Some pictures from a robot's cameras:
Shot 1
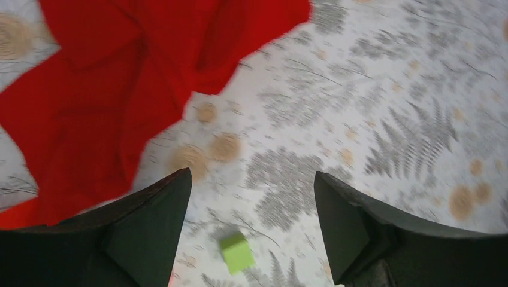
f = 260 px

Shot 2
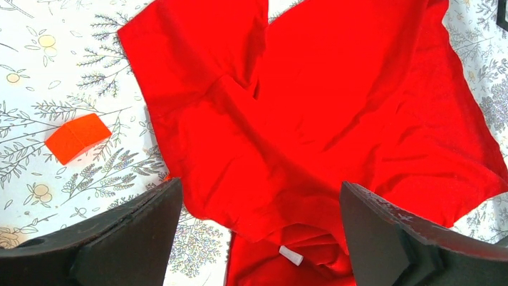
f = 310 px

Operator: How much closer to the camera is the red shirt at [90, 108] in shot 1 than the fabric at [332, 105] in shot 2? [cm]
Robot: 16.6 centimeters.
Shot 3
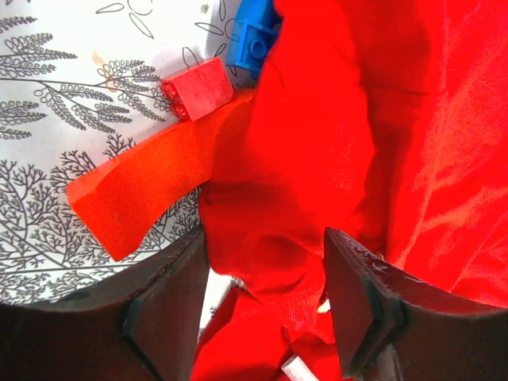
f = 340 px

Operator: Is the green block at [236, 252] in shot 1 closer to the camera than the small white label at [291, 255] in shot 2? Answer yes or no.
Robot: Yes.
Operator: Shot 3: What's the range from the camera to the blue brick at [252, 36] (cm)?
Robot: Approximately 12.2 centimeters.
